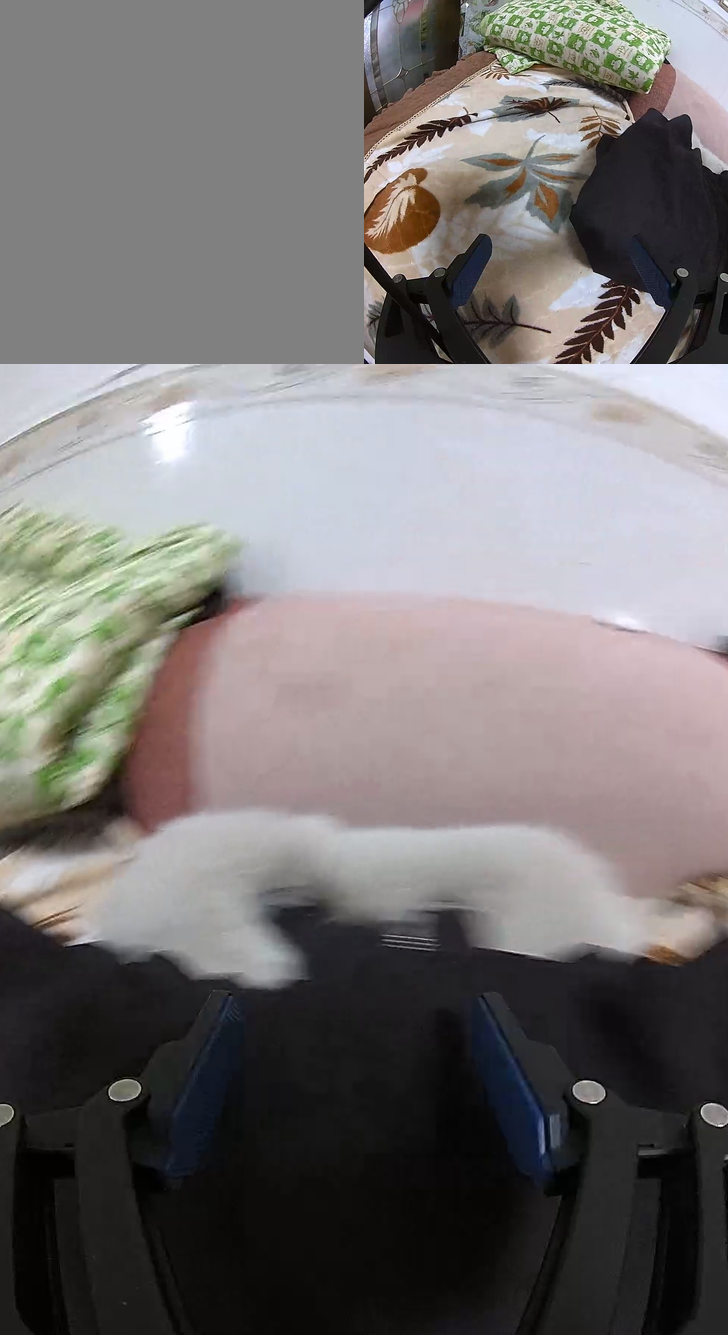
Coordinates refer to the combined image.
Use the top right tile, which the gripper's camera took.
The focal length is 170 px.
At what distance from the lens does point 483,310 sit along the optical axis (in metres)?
0.118

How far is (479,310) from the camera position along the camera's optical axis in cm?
11.7

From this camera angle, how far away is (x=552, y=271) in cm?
15.6

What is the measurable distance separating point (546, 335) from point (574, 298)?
5.1 centimetres

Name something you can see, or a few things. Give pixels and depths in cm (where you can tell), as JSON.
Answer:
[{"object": "black garment", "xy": [651, 195]}, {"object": "folded green-and-white checked cloth", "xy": [579, 42], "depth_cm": 27.3}, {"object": "leaf-patterned blanket", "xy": [477, 195], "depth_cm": 18.4}, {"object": "brown ruffled cover", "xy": [421, 89]}]

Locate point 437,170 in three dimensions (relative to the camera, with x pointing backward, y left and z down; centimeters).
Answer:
(-17.8, 13.1, -1.4)

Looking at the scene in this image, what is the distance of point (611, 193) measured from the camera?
0.167 m

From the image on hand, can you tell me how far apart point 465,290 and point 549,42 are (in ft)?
1.455

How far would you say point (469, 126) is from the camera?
0.257 metres

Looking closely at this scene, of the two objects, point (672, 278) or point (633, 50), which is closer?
point (672, 278)

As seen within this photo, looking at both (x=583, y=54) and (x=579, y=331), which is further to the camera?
(x=583, y=54)

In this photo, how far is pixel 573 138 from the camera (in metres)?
0.283

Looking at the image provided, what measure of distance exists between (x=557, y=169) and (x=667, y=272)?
0.193m

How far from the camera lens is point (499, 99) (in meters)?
0.311

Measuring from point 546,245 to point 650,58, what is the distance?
0.384 m

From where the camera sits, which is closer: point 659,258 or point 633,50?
point 659,258

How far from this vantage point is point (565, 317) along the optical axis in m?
0.131

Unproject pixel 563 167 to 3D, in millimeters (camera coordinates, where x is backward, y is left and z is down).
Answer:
(-242, -24, -21)
